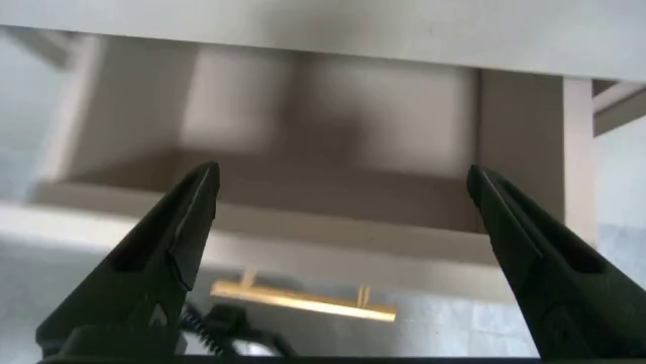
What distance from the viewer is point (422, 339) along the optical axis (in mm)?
595

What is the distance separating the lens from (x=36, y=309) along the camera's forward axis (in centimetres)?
65.9

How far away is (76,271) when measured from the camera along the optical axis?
2.116 ft

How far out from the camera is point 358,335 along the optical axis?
2.026 ft
